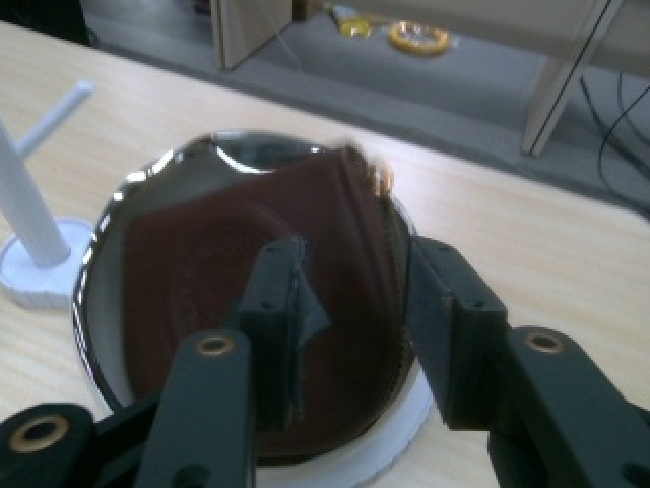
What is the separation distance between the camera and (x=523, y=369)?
64 mm

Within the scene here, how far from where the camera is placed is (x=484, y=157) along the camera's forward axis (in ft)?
4.955

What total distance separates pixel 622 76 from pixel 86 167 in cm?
215.0

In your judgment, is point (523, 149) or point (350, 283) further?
point (523, 149)

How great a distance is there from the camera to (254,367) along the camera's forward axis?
70 mm

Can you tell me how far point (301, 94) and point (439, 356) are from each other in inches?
67.25

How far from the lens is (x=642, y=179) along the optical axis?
146.7cm

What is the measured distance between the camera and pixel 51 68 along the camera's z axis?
0.433m

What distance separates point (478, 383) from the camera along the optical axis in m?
0.077

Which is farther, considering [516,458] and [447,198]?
[447,198]

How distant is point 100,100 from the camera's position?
398mm

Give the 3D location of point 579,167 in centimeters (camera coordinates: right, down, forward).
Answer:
(85.4, -25.6, 149.5)

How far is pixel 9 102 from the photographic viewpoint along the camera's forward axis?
1.264 ft

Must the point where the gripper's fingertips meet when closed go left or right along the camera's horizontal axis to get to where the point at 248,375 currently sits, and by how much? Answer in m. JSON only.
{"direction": "left", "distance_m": 0.017}

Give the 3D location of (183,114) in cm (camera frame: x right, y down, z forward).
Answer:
(-12.6, -11.5, 39.1)

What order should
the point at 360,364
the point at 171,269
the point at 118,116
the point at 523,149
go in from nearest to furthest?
1. the point at 360,364
2. the point at 171,269
3. the point at 118,116
4. the point at 523,149

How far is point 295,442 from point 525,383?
0.076 metres

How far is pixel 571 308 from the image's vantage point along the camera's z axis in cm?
27.7

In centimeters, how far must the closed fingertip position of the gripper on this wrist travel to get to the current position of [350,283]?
2.4

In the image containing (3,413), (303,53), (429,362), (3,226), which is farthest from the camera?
(303,53)

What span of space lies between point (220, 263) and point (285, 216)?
0.099 feet

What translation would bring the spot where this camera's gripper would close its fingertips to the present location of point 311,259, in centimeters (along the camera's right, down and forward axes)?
(-1.1, -0.1, 3.6)

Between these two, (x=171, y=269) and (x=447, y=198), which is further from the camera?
(x=447, y=198)

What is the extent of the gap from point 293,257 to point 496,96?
1.944m

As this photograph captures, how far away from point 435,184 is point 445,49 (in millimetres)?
1973

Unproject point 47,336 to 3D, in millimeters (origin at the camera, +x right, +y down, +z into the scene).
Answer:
(-149, 50, 233)

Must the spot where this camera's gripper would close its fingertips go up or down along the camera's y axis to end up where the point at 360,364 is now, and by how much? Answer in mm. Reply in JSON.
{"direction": "down", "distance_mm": 29}
